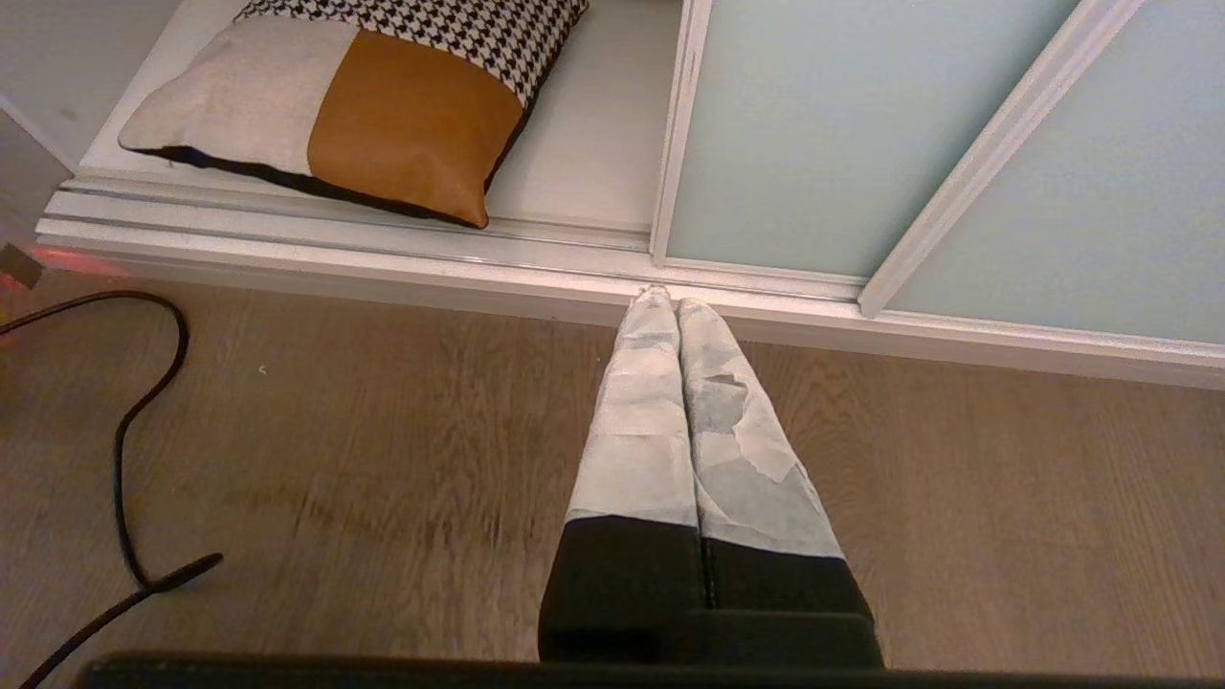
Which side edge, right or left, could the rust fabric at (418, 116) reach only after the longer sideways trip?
Right.

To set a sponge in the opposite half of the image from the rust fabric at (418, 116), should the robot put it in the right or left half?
Right.

